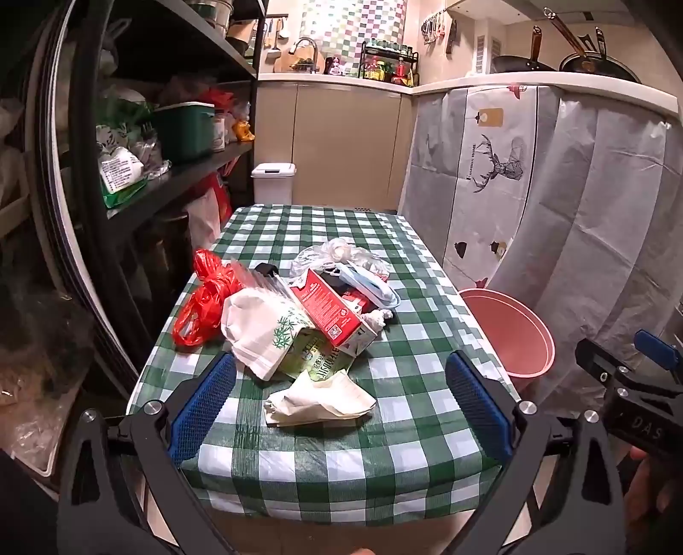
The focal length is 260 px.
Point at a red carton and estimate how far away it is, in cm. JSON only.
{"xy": [347, 332], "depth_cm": 26.8}
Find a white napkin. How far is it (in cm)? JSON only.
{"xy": [335, 398], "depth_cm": 22.9}
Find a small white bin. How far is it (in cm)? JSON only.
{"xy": [273, 180], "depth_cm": 108.5}
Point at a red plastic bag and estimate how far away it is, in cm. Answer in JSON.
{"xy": [197, 320], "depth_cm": 28.5}
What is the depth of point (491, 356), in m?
0.32
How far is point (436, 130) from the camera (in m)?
0.92
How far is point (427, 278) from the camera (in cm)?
48.1
